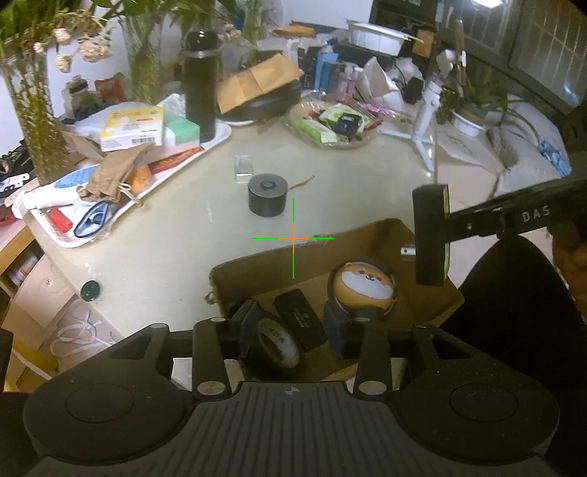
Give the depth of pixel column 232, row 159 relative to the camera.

The camera is 504 millimeters from pixel column 232, row 159.

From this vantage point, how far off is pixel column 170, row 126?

I'd estimate 449 millimeters.

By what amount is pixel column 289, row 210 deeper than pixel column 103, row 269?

Just about 117 millimeters.

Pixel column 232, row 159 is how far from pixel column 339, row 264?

Somewhere around 308 millimeters.

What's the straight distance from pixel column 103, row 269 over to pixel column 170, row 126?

Just about 297 millimeters.

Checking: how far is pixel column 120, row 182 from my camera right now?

321 millimeters, roughly.

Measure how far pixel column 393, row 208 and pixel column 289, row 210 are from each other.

Estimated: 192 millimeters.

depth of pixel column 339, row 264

Close to 336 millimeters.

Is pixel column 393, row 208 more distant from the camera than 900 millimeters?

No.

